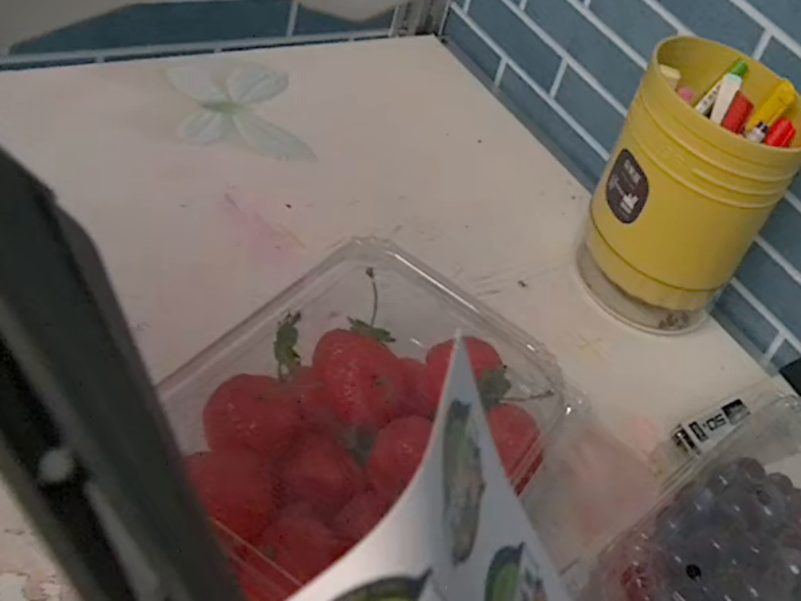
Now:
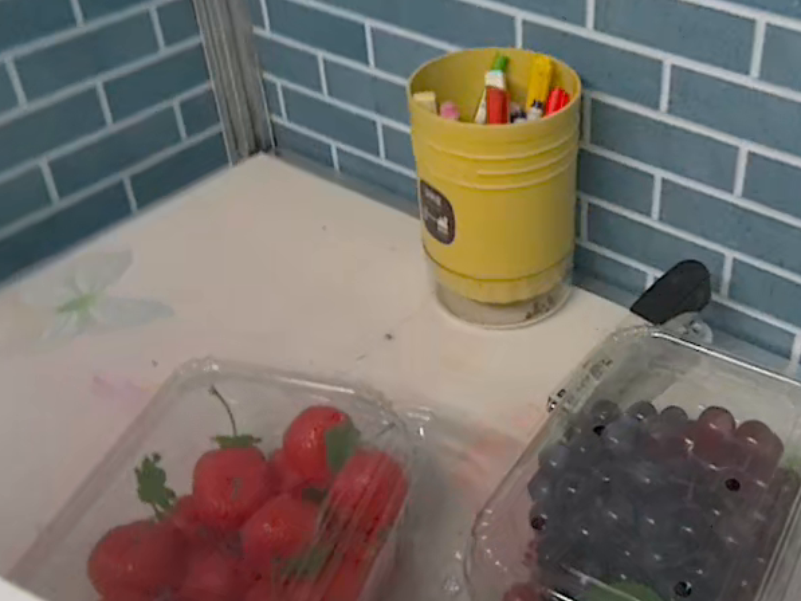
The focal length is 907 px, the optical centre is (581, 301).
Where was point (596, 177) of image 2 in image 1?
[775, 220]
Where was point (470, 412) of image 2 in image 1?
[585, 397]
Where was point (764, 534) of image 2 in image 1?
out of view
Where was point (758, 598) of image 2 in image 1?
out of view
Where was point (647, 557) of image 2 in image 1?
out of view
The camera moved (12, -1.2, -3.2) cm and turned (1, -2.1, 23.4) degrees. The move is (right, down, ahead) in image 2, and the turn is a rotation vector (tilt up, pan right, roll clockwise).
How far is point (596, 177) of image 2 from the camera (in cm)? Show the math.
Match in image 1: (775, 220)
Lens distortion: small, but non-square pixels can throw off triangulation
Estimated depth ≈ 69.4 cm
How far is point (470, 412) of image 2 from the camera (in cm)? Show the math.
Match in image 1: (585, 397)
Lens distortion: small
With the camera's turn undone = (585, 397) rotated by (-1, 2.1, -23.4) degrees = (659, 397)
Disparity in x = 659 - 470 = 189 px
Pixels from centre = 659 - 581 = 78 px
Depth = (focal length × move right - pixels from centre × move ahead) / disparity = (907 × 12 - 78 × (-3.2)) / 189 = (10884 - (-249.6)) / 189 = 11133.6 / 189 = 58.9 cm
